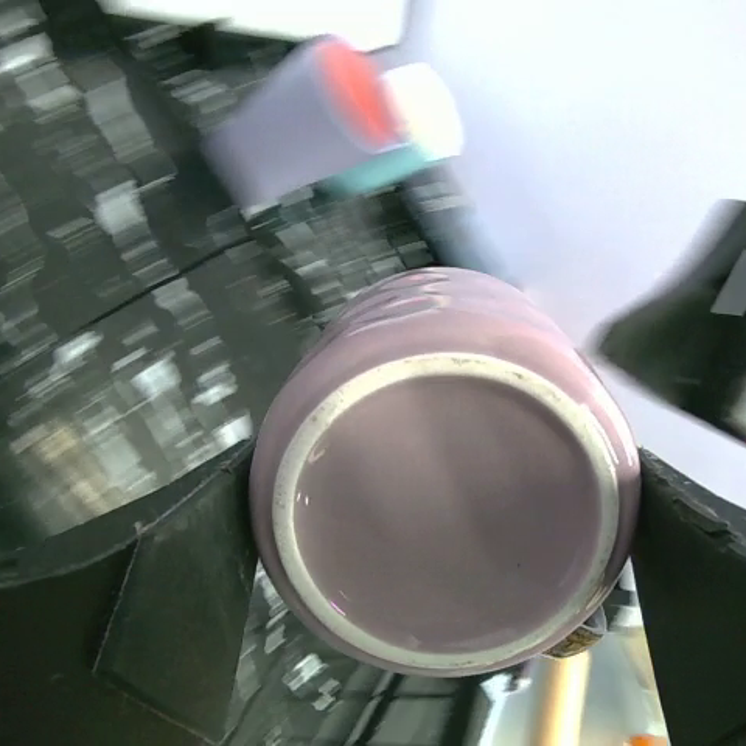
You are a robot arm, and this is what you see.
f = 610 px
To pick up the mauve cup near (x=446, y=462), how wide is it across? Give it in cm.
7.9 cm
Camera distance of the mauve cup near (x=446, y=462)? Give it in cm.
11.8 cm
